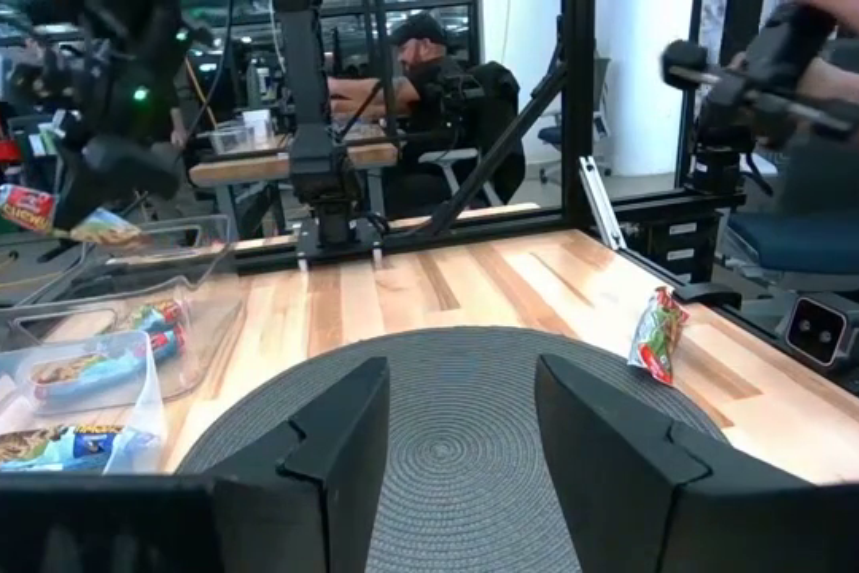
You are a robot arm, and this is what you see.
fingertip-to-wrapper @ (x=660, y=325) distance ... 15.0 in
